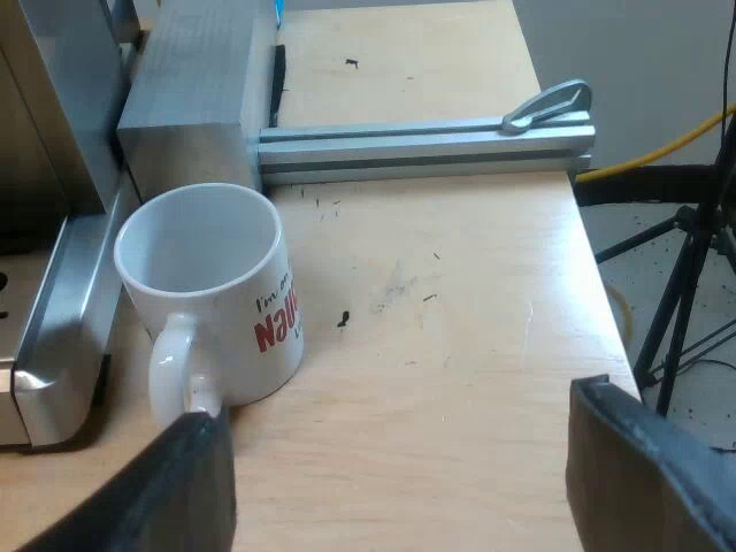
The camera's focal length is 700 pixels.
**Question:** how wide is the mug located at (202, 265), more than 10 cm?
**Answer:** No.

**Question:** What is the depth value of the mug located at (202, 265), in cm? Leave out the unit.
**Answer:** 40.5

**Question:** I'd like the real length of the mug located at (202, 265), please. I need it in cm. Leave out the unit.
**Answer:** 12.1

